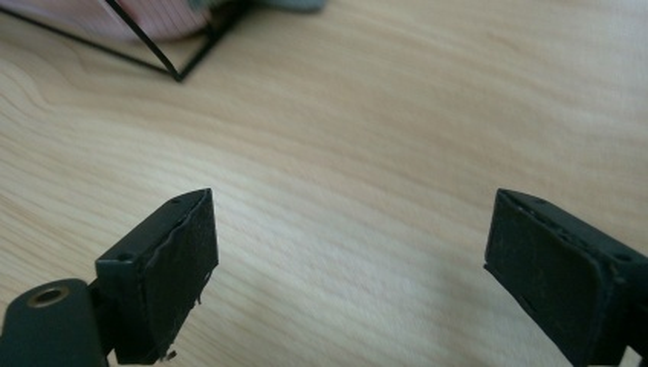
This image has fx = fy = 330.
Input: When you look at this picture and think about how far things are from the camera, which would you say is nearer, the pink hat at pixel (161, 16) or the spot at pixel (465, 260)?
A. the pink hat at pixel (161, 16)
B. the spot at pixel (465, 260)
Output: B
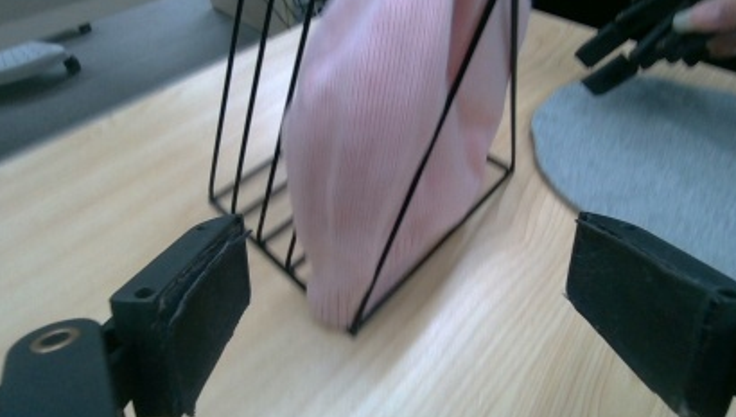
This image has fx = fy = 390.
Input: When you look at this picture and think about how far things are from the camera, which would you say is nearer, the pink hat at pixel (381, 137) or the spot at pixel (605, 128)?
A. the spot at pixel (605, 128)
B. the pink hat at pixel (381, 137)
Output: B
